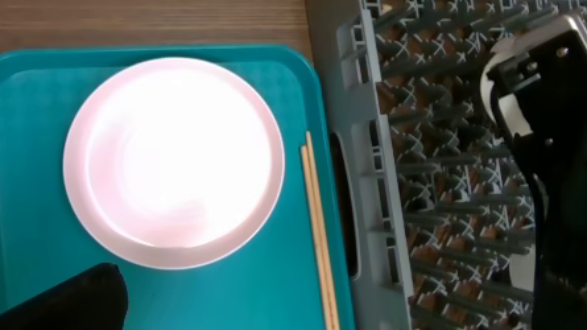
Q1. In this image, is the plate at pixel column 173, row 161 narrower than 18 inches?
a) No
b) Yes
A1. b

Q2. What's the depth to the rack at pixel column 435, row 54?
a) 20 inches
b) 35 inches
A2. a

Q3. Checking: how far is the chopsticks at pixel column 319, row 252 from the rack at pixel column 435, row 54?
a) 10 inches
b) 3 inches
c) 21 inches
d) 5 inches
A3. a

